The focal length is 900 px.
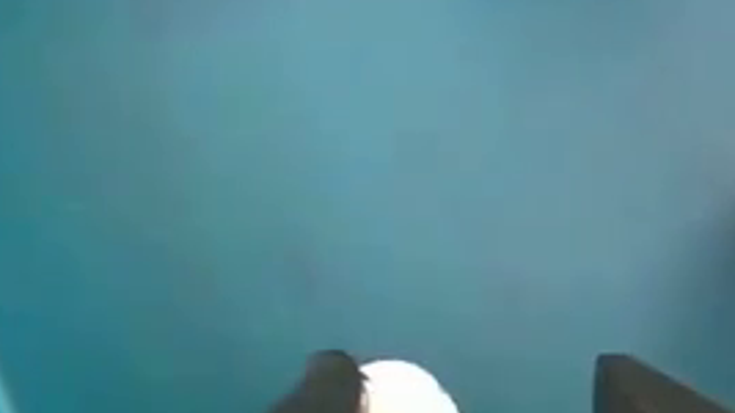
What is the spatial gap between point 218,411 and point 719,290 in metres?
0.090

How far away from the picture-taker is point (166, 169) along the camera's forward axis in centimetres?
16.3

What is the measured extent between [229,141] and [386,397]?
66 millimetres

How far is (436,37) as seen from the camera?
164 millimetres

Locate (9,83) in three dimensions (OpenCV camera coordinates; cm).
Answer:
(-6.6, -2.2, 16.7)

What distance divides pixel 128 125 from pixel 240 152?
21 millimetres

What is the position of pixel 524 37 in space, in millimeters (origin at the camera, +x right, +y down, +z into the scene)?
(29, -31, 163)

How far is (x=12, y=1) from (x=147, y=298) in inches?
2.43

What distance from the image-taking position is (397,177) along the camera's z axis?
0.160m

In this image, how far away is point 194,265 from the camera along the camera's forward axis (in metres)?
0.160

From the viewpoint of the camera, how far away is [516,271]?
0.156 metres

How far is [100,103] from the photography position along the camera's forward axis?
166 millimetres

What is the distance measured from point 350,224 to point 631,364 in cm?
6.9

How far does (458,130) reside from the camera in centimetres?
16.1

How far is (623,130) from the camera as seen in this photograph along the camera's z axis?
15.9 centimetres

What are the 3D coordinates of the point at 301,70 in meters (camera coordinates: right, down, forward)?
(-0.012, -0.025, 0.165)

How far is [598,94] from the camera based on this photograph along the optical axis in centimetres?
16.0

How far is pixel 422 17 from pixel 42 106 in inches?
2.81
